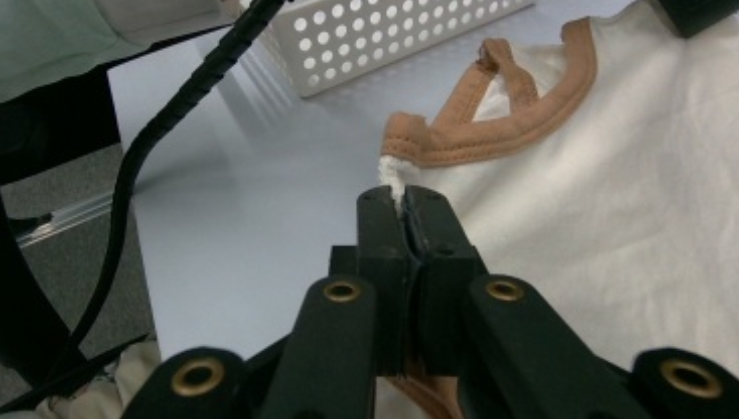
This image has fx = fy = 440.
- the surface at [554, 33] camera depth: 36 centimetres
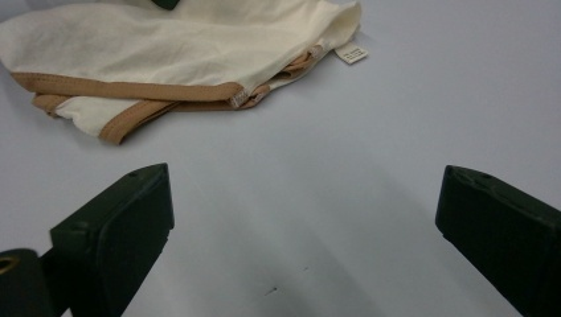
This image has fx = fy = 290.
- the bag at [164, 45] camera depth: 22 centimetres
